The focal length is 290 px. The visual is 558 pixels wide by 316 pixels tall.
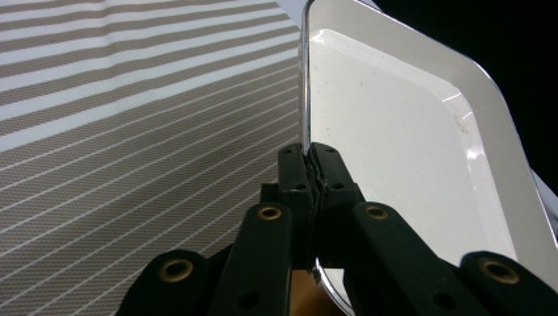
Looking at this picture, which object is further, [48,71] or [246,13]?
[246,13]

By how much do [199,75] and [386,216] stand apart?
250 millimetres

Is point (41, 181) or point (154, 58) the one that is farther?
point (154, 58)

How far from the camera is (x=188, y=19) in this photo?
0.304m

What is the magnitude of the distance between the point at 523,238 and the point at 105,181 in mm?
272

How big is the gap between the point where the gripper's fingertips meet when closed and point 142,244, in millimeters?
137

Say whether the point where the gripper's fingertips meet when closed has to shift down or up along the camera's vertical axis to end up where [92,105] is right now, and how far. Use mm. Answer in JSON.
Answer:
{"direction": "up", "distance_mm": 48}

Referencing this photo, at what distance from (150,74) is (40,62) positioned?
0.078m

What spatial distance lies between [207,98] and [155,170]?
0.087m

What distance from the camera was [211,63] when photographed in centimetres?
28.8

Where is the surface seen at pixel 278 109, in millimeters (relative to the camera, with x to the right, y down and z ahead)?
(-1, -50, 296)

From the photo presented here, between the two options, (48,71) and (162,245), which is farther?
(48,71)

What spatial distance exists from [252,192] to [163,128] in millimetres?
90

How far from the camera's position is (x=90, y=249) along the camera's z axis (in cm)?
17.8

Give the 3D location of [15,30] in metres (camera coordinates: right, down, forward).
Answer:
(-0.208, -0.100, 0.224)

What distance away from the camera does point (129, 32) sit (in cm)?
26.5

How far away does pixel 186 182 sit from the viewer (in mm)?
222

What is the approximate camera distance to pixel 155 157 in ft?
0.727

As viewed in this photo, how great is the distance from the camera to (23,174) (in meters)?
0.182

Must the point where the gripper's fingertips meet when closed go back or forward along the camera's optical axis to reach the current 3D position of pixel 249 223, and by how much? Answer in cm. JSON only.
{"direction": "back", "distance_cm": 4.6}

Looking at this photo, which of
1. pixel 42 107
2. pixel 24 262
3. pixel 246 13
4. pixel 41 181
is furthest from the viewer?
pixel 246 13

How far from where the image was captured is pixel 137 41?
26.4 cm

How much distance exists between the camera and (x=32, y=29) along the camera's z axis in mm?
230

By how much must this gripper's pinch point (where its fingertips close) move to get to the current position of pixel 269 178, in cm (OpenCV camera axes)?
(-1.8, 1.0, 14.0)

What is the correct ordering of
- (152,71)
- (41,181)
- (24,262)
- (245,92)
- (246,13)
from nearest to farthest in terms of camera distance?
(24,262) → (41,181) → (152,71) → (245,92) → (246,13)

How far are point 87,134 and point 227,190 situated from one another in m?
0.110

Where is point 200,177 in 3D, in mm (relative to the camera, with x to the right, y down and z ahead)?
(-63, 15, 228)
